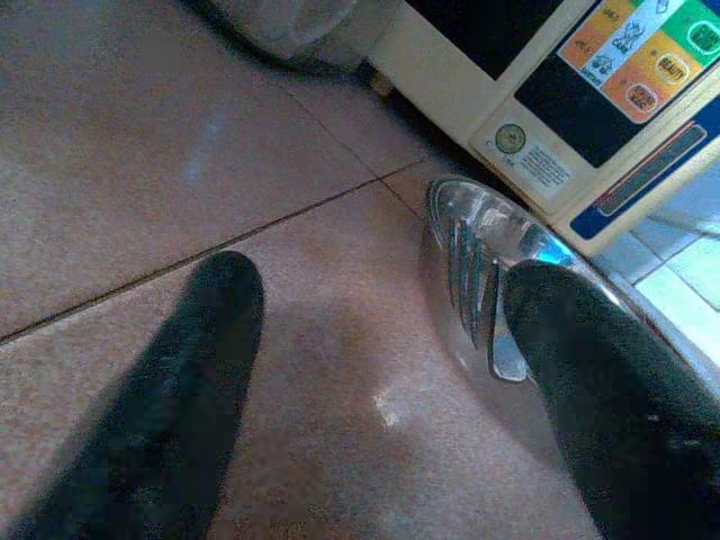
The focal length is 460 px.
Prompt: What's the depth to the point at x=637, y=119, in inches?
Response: 10.4 in

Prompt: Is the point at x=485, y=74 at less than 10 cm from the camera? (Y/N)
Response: N

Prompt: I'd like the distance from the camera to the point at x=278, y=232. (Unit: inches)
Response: 6.1 in

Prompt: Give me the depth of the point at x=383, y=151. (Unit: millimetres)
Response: 263 mm

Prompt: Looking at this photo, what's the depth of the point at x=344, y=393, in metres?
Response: 0.128 m

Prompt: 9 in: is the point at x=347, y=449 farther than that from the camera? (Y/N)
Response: N

